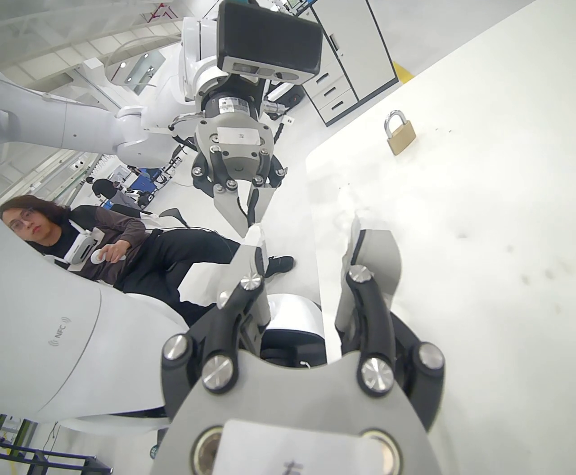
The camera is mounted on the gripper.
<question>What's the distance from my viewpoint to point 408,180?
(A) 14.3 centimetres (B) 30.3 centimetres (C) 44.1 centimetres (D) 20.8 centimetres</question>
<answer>B</answer>
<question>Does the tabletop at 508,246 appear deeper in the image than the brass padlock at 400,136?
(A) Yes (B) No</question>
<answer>B</answer>
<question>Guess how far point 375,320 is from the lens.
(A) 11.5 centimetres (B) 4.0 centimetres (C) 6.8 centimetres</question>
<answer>C</answer>
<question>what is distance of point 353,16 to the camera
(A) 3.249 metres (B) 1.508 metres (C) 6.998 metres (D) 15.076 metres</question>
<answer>B</answer>
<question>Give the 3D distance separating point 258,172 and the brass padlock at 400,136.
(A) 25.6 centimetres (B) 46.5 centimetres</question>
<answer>A</answer>
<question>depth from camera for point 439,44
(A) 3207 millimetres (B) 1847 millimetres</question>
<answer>B</answer>
